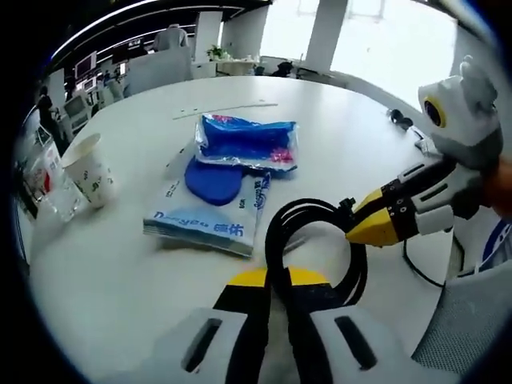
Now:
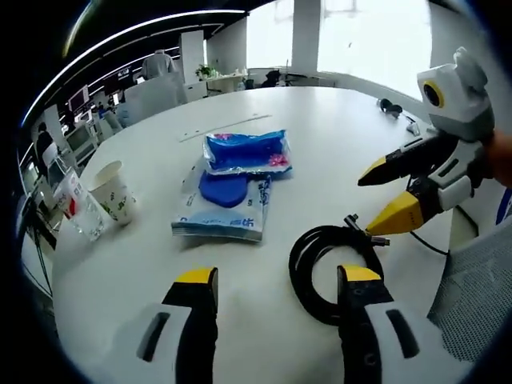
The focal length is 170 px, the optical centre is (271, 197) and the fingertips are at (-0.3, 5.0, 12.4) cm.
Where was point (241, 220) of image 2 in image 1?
[228, 225]
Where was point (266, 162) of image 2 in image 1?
[267, 155]
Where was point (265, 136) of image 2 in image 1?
[270, 125]
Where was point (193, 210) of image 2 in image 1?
[173, 203]
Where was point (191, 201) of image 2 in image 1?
[172, 191]
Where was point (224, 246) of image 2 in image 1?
[205, 254]
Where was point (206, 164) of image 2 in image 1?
[197, 149]
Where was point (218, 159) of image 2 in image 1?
[212, 144]
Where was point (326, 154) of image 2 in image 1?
[333, 157]
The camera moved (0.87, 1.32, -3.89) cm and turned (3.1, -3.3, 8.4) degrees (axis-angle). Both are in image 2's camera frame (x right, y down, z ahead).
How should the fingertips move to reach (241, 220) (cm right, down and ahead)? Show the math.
Match in image 1: (228, 225)
Lens distortion: small
Corrected for the turn = (228, 225) rotated by (-3.1, 3.3, -8.4) degrees = (243, 239)
Disparity in y = 239 − 220 = 19 px
Pixels from centre = 239 − 197 = 42 px
Depth = (focal length × move down − pixels from centre × move ahead) / disparity = (170 × 1.32 − 42 × (-3.89)) / 19 = (224.4 − (-163.38)) / 19 = 387.78 / 19 = 20.4 cm
Right of the camera ≈ -3.8 cm
Down from the camera ≈ 2.8 cm
From the fingertips = (right, down, depth) − fingertips = (-3.8, 2.8, 20.4) − (-0.3, 5.0, 12.4) = (-3.5, -2.2, 8.0) cm
Between the fingers? no
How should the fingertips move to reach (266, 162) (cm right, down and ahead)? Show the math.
Match in image 1: (267, 155)
Lens distortion: small
Corrected for the turn = (267, 155) rotated by (-3.1, 3.3, -8.4) degrees = (271, 165)
Disparity in x = 271 − 266 = 5 px, too small to triangulate
Estimated depth ≈ 26.6 cm
Right of the camera ≈ -0.9 cm
Down from the camera ≈ -5.6 cm
From the fingertips = (right, down, depth) − fingertips = (-0.9, -5.6, 26.6) − (-0.3, 5.0, 12.4) = (-0.6, -10.6, 14.2) cm
Between the fingers? no
